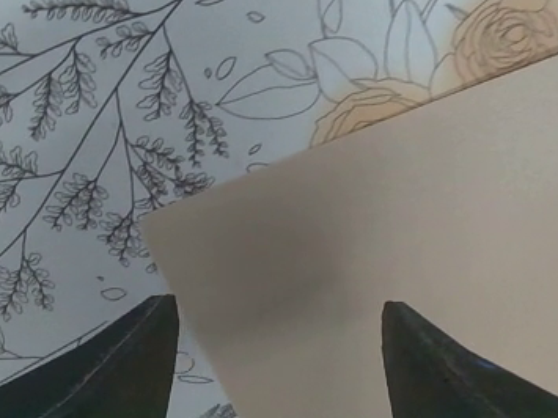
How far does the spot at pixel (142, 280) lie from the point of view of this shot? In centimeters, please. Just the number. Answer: 17.5
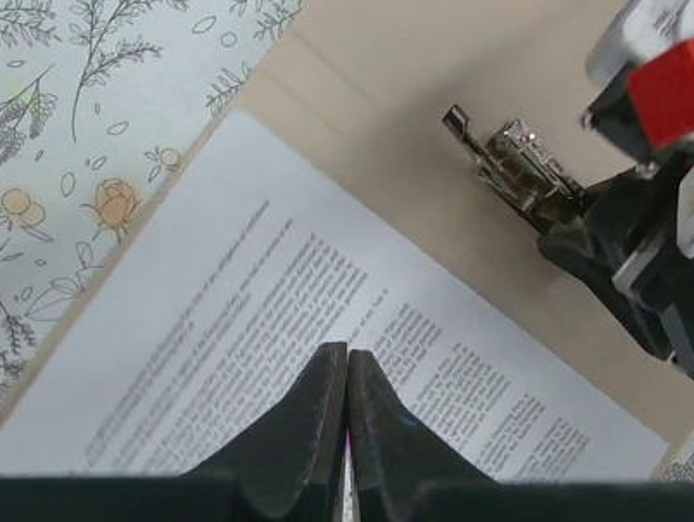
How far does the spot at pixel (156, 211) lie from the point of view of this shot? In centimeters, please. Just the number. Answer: 28.8
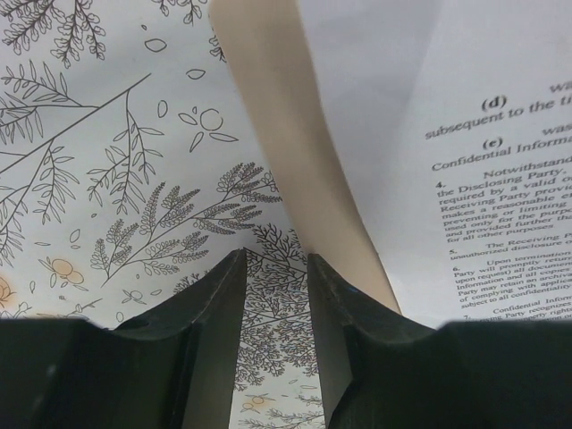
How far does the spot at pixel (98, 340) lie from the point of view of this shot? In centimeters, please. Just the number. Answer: 3.4
